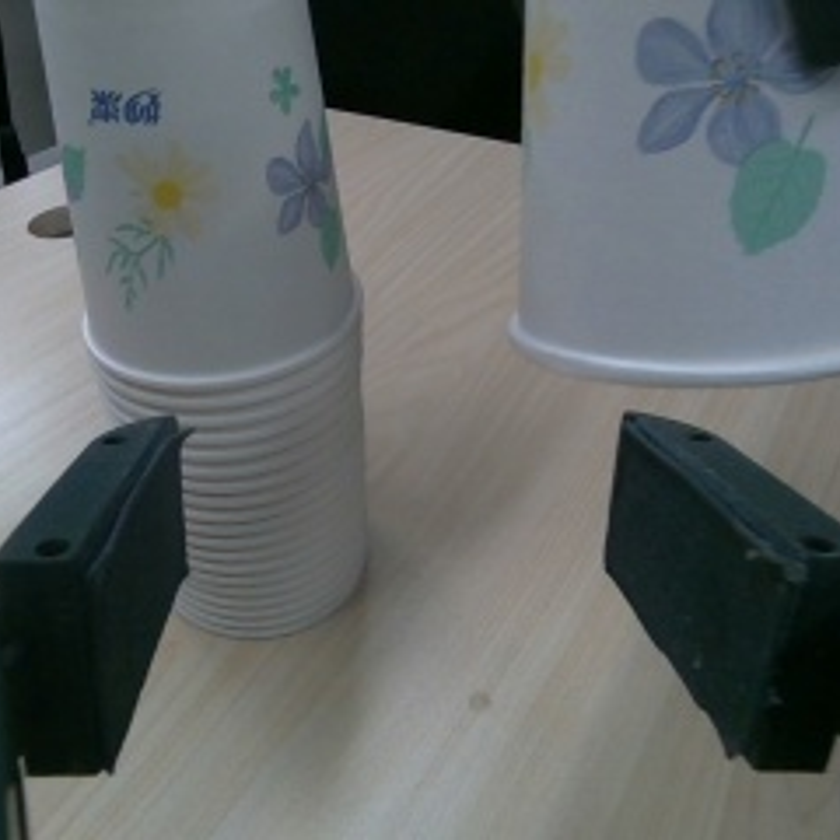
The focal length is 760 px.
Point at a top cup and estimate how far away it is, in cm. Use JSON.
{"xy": [183, 78], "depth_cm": 14.0}
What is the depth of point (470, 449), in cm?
30.1
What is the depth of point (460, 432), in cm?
30.8
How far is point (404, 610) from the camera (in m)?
0.24
